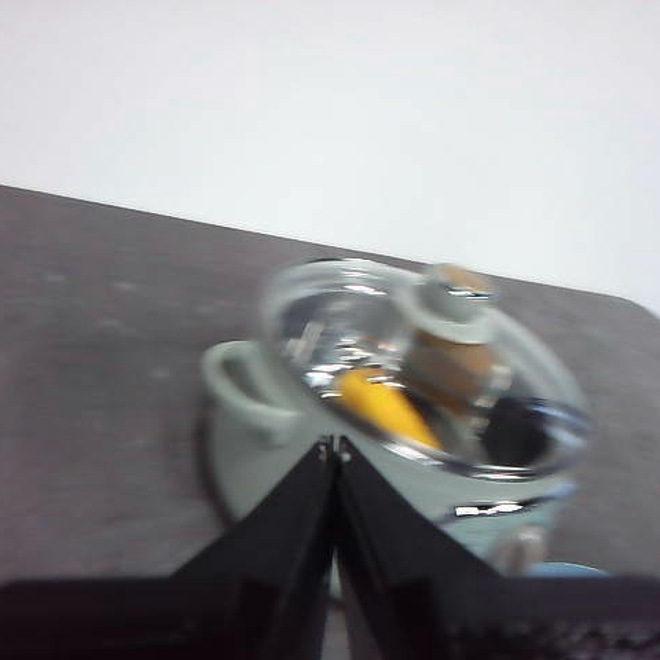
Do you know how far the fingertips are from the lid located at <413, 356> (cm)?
About 32.2 centimeters
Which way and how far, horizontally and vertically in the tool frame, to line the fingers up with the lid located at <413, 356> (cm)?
Right 5.7 centimeters, then down 10.3 centimeters
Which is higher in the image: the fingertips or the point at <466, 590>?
The fingertips
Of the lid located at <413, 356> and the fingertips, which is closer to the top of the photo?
The lid located at <413, 356>
